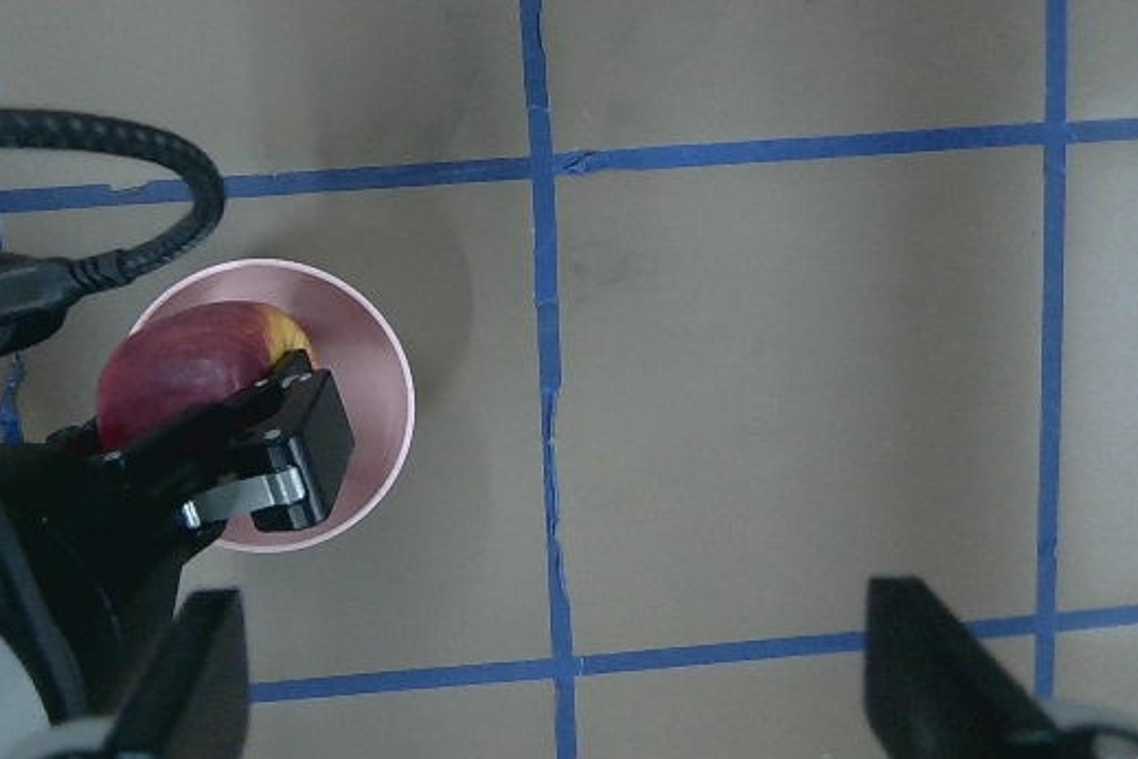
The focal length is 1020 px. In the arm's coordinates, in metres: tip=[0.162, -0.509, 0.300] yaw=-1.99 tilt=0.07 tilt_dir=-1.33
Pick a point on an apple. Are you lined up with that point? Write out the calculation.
Apple: pixel (198, 356)
Spot straight below the gripper: (468, 329)
Gap right in the image: about -0.090 m
Gap up in the image: about 0.013 m (measured parallel to the ground, though from here the point appears below the landing spot)
Image right, in the arm's axes = (cos(yaw), sin(yaw)) = (cos(-1.99), sin(-1.99)) = (-0.407, -0.913)
Image up, in the arm's axes = (-sin(yaw), cos(yaw)) = (0.913, -0.407)
Move = gap right * image right + gap up * image up = -0.090 * (-0.407, -0.913) + 0.013 * (0.913, -0.407) = (0.048, 0.077) m
New position = tip + move = (0.162, -0.509) + (0.048, 0.077) = (0.210, -0.432) m
Length of the move = sqrt(0.048^2 + 0.077^2) = 0.091 m
Lined up (within 0.02 m)? 0.091 >= 0.02, so no
